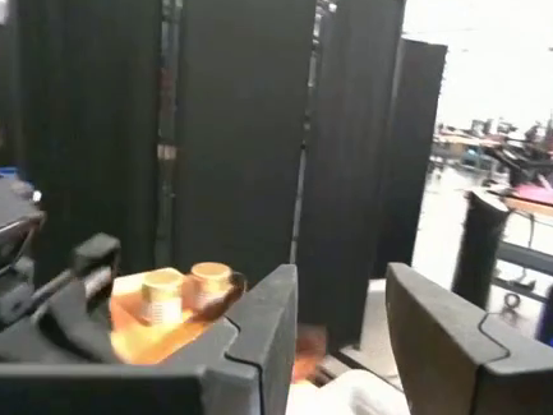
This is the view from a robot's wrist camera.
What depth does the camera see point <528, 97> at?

Estimated at 146.0 inches.

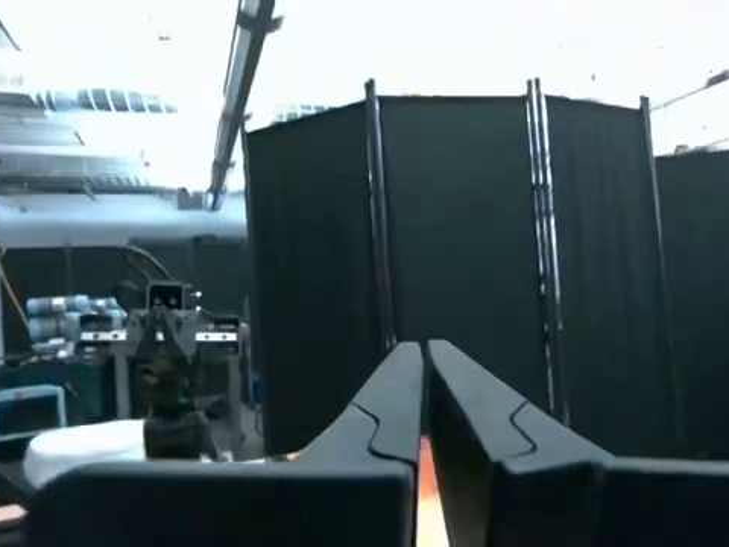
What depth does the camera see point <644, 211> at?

Estimated at 65.1 inches.

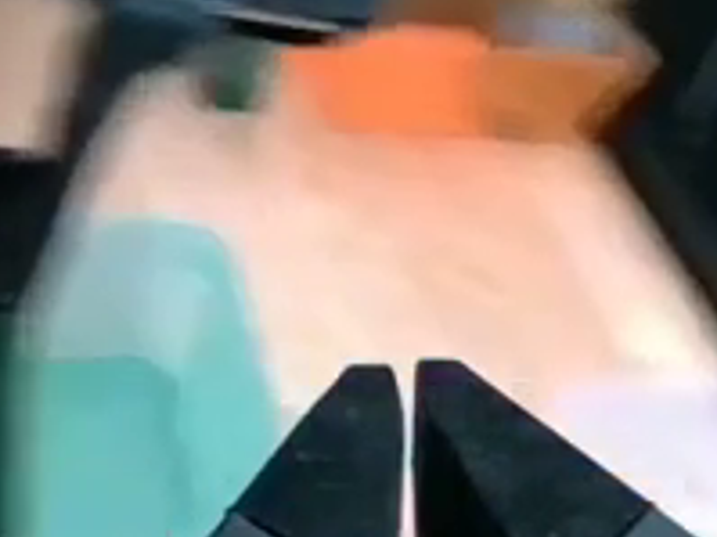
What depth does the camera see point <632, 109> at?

Estimated at 28.3 inches.

